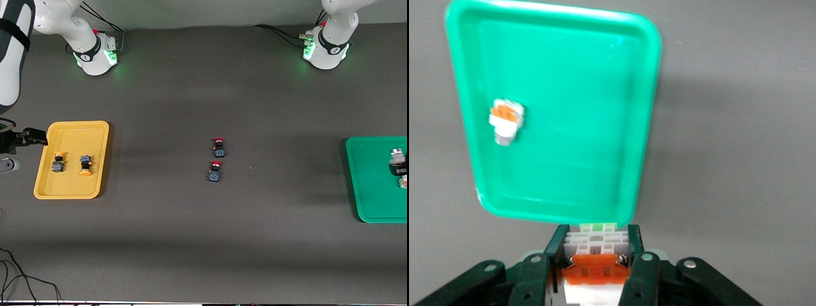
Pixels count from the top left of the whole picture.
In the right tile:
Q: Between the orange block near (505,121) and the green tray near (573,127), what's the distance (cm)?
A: About 9.8cm, straight-line.
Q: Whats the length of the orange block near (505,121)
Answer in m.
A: around 0.066m
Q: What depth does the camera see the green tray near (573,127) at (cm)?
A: It's roughly 38.2cm from the lens.
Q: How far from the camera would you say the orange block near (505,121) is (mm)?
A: Close to 352mm.
